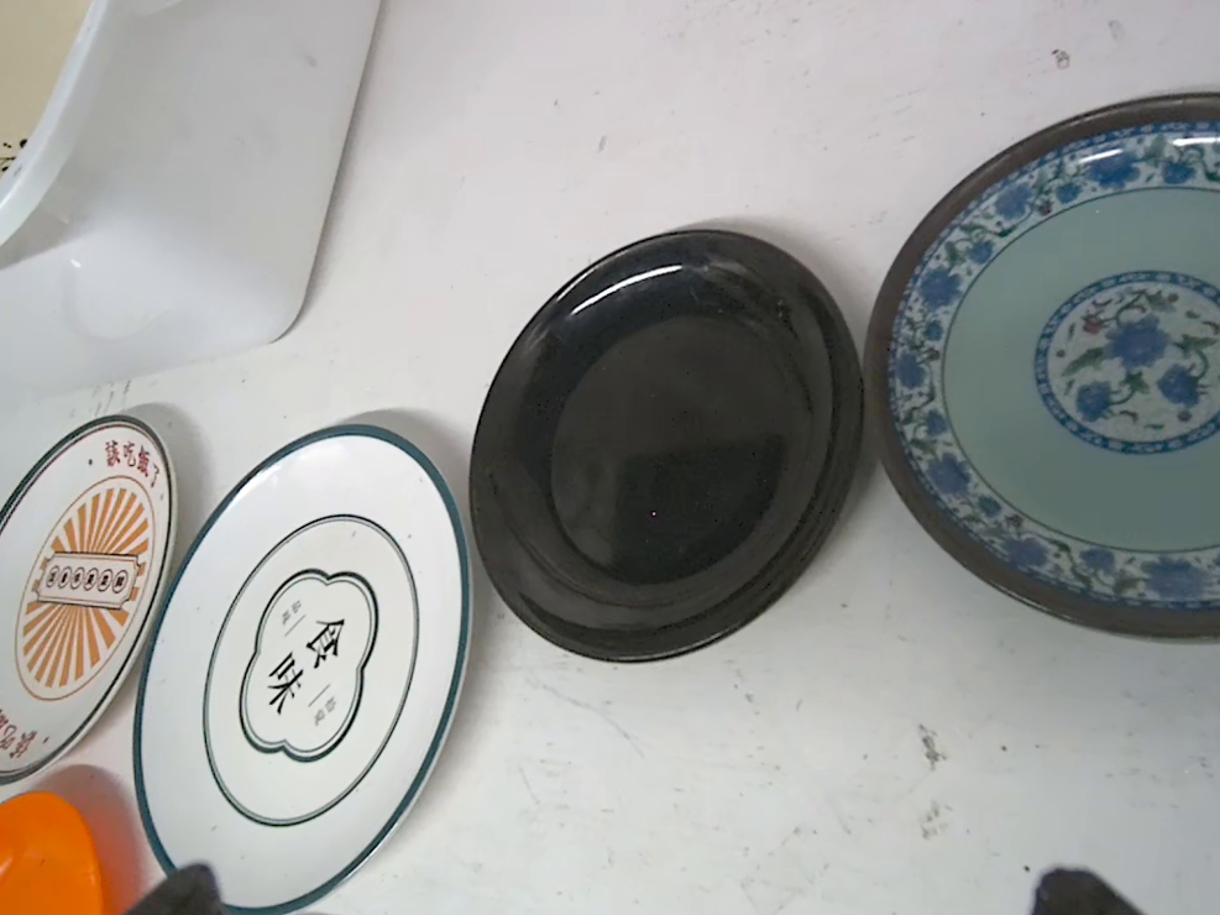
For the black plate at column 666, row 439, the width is 5.8 inches.
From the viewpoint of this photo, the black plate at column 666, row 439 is 11.8 inches away.
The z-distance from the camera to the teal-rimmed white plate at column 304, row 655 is 13.5 inches.
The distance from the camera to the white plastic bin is 13.8 inches.
